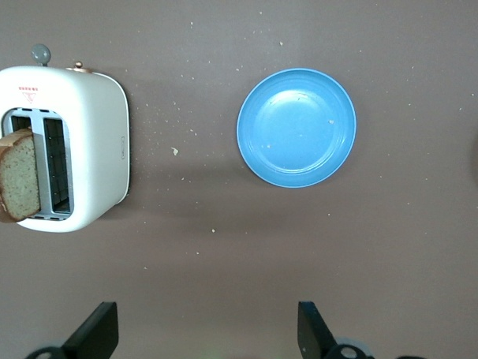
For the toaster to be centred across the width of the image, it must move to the right.
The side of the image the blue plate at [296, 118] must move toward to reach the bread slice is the left.
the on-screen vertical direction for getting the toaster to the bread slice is down
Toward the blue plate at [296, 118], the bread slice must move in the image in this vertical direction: up.
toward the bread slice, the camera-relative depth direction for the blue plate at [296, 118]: closer
